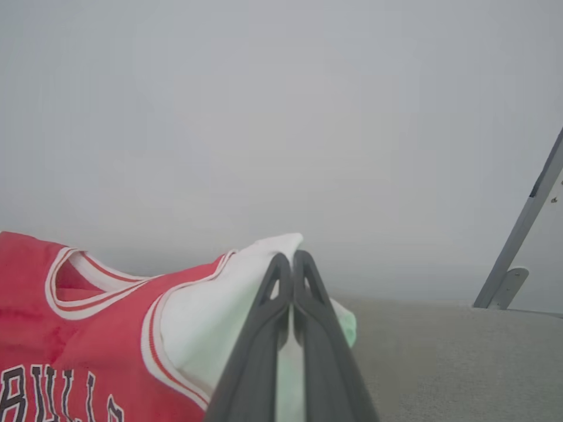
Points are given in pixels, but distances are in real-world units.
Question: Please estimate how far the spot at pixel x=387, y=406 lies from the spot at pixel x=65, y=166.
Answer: 735 mm.

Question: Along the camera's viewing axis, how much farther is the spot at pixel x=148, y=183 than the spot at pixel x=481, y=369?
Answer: 228 mm.

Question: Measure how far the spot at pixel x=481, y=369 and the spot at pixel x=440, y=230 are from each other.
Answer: 229 mm.

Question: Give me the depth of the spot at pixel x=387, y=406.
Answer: 349 mm.

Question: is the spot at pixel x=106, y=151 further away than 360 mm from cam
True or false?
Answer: True.

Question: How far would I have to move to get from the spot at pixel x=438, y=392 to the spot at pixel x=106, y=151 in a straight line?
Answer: 677 mm.

